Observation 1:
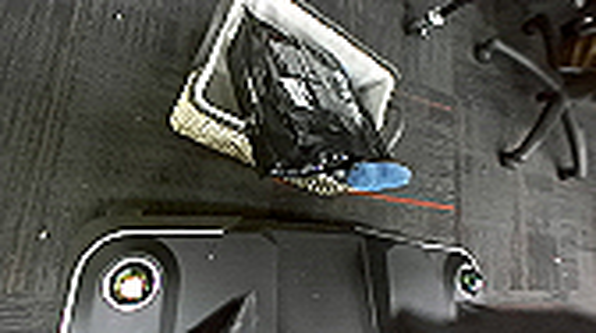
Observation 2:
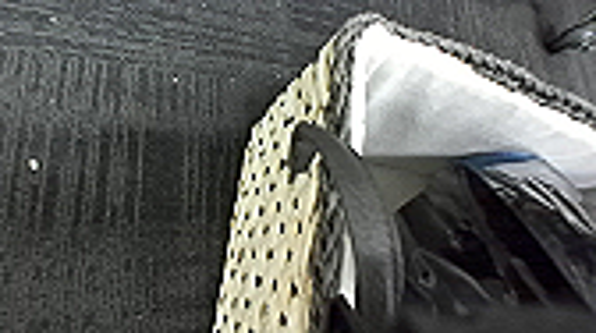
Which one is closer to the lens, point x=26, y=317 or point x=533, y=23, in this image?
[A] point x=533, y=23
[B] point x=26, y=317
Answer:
[B]
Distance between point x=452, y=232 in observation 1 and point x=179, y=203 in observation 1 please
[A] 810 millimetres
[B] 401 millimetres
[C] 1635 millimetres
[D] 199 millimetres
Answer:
[A]
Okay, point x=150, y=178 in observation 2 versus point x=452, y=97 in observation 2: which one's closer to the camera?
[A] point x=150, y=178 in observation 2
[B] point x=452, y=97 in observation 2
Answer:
[B]
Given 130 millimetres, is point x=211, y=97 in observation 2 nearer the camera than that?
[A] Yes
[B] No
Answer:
[B]
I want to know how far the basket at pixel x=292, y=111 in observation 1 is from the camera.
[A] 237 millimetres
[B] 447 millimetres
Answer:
[B]
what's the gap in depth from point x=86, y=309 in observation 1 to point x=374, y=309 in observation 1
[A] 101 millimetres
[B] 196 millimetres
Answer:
[B]
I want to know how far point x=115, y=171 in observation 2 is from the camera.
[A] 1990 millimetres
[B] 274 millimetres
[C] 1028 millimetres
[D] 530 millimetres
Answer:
[B]
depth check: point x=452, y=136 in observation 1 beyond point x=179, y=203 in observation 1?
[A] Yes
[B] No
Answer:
[A]
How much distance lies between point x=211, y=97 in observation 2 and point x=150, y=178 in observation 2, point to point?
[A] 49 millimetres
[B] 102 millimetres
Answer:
[B]
